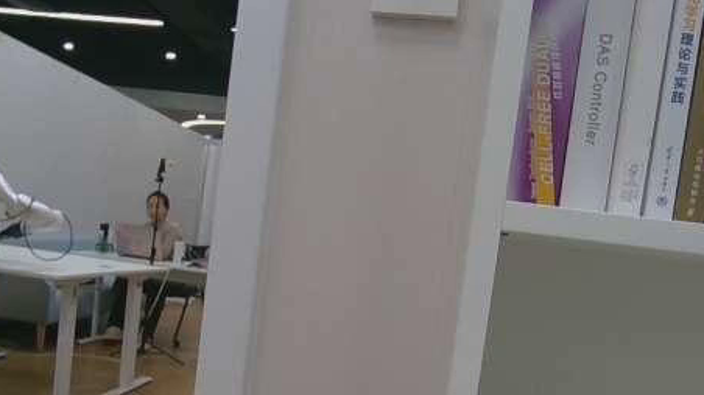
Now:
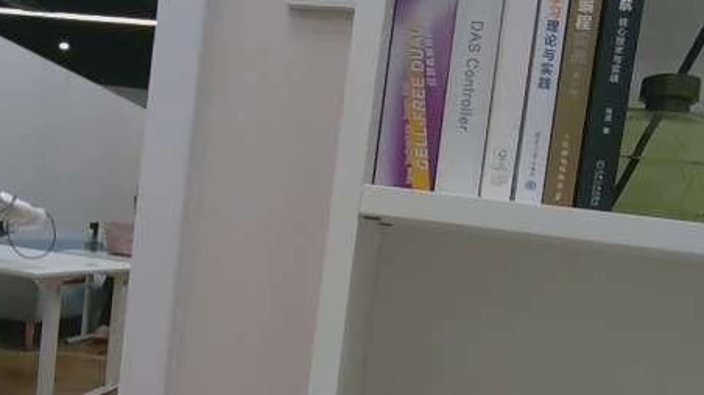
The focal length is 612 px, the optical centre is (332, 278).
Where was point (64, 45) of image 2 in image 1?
[69, 46]
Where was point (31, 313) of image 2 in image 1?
[43, 314]
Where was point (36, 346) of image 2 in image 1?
[49, 347]
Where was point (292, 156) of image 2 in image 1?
[374, 165]
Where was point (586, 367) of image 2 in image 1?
[676, 380]
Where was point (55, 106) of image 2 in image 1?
[64, 107]
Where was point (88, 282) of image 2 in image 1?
[97, 283]
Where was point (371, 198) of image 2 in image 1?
[513, 215]
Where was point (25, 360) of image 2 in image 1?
[37, 361]
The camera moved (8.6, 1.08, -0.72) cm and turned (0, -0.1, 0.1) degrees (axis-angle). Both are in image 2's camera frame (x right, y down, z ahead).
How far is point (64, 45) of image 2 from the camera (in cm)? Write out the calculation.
Same point in image 1: (69, 46)
Lens distortion: small
With the camera's turn undone = (69, 46) rotated by (0, 0.1, -0.1) degrees = (70, 47)
Shift in x = 70 - 64 = 6 px, too small to triangulate
Depth ~ 615.1 cm
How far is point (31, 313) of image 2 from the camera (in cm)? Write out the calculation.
Same point in image 1: (43, 314)
Lens distortion: small
With the camera's turn undone = (43, 314) rotated by (0, 0.1, -0.1) degrees = (44, 314)
Shift in x = 44 - 31 = 13 px
Pixels from centre = 44 - 332 = -288 px
Depth = (focal length * move right - pixels from centre * move ahead) / shift = (612 * 8.6 - (-288) * (-0.72)) / 13 = (5263.2 - 207.36) / 13 = 5055.84 / 13 = 388.9 cm
